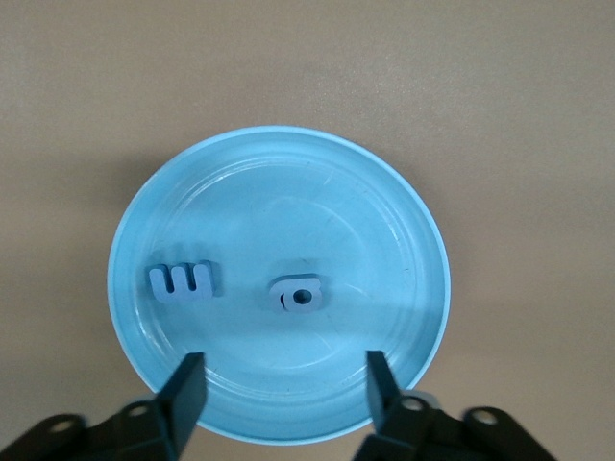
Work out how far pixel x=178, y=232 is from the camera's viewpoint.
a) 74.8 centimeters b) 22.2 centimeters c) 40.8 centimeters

b

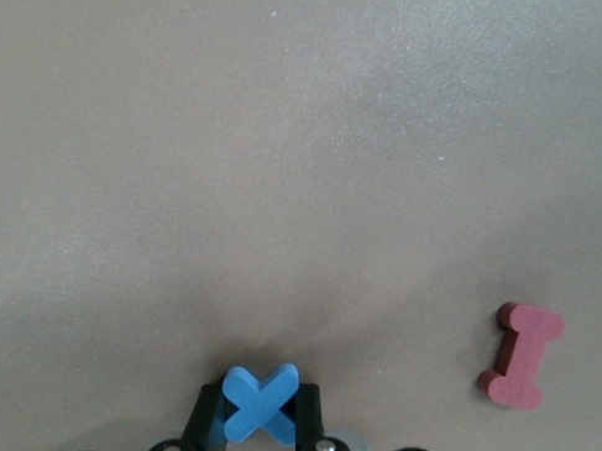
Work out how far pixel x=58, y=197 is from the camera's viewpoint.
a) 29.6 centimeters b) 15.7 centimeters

b

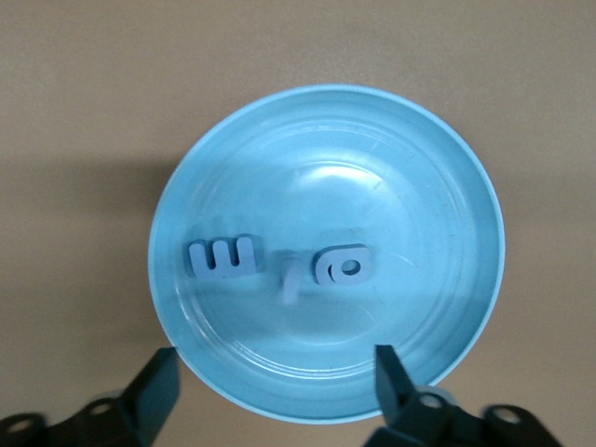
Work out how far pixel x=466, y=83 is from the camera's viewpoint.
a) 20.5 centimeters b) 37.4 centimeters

a

